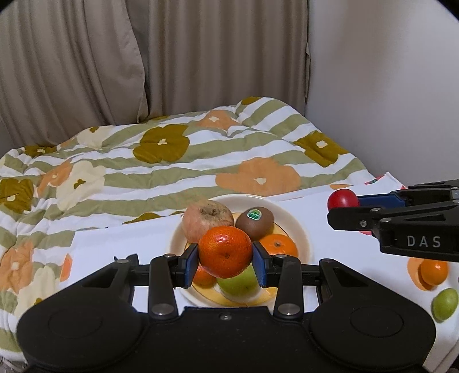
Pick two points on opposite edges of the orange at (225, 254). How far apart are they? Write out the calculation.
Real size ≈ 3.6 cm
Edges: (224, 226), (226, 278)
Apparent size = sqrt((226 - 224)^2 + (278 - 226)^2) = 52 px
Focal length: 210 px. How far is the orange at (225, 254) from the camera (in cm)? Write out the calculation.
Depth = focal length * real size / apparent size = 210 * 3.6 / 52 = 14.5 cm
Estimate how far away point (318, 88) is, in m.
1.132
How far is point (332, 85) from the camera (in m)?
1.009
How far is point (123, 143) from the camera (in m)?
0.936
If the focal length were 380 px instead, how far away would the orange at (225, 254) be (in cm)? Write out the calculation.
Depth = focal length * real size / apparent size = 380 * 3.6 / 52 = 26.3 cm
